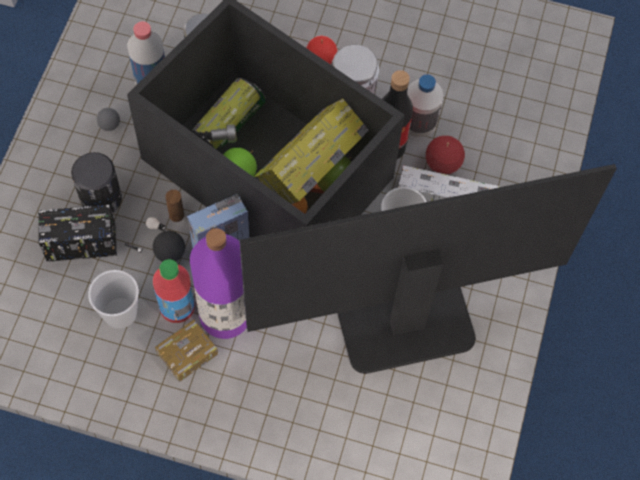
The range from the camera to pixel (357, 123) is two hundred four centimetres.
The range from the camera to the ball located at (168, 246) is two hundred five centimetres.
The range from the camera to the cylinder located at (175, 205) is two hundred seven centimetres.
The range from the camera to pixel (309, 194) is two hundred fifteen centimetres.
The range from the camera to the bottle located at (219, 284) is one hundred eighty-two centimetres.
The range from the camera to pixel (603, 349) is two hundred ninety-four centimetres.
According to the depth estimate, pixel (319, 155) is two hundred centimetres from the camera.
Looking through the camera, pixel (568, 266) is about three hundred three centimetres away.
